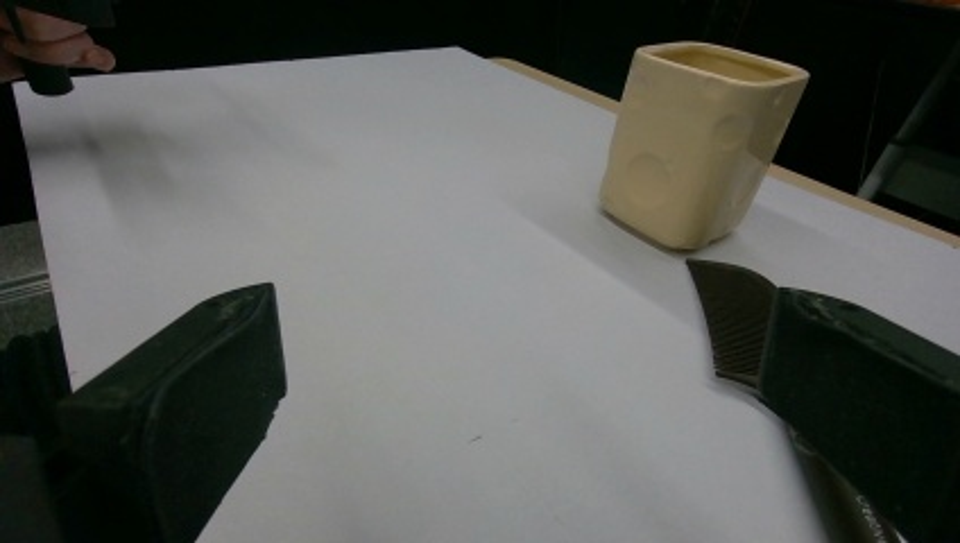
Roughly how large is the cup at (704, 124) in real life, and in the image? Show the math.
True span ≈ 13.6 cm
Edge pixels: (669, 247), (726, 47)
Apparent span = √((726 − 669)² + (247 − 47)²) = 208 px
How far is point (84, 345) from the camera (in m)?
0.216
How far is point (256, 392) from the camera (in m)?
0.076
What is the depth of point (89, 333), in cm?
22.0
